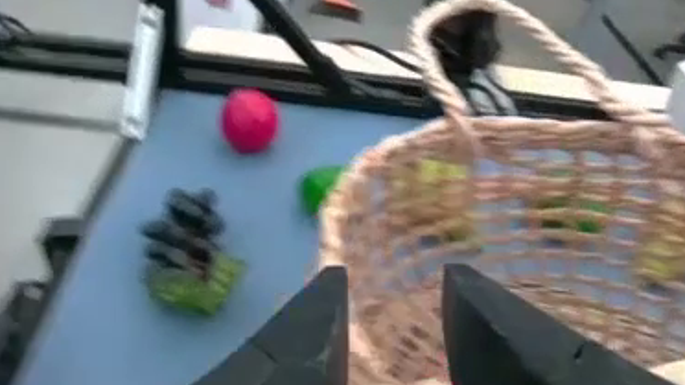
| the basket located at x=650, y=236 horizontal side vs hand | Right. |
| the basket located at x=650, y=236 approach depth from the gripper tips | 25 cm. |
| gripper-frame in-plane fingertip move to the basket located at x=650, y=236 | Right 19 cm / down 11 cm. |
